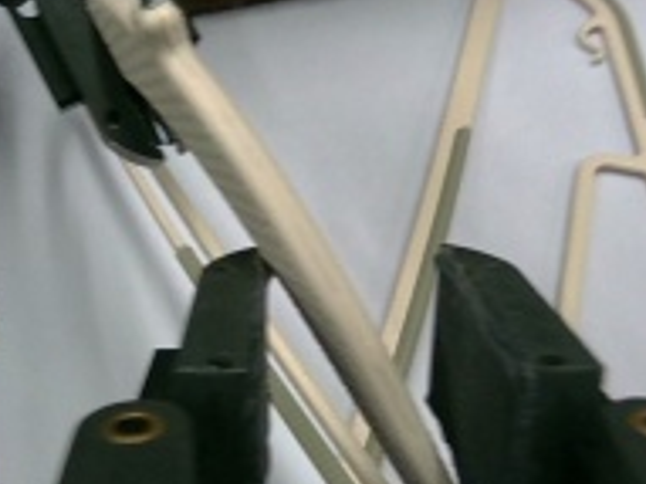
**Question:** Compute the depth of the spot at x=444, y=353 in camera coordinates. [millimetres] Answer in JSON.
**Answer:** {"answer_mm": 111}

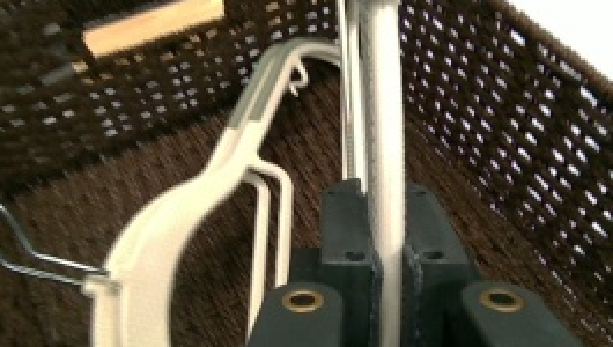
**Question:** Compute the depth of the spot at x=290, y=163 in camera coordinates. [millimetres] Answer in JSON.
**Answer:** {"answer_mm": 321}

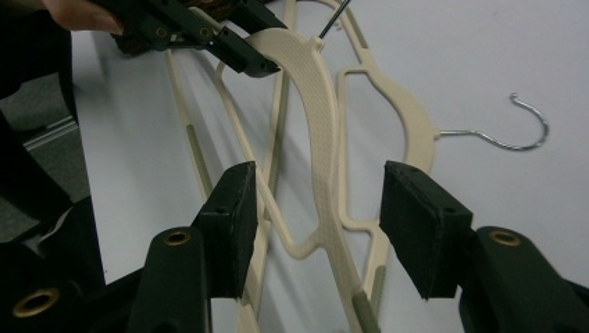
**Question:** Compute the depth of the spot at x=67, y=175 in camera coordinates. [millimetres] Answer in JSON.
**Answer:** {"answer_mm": 1123}

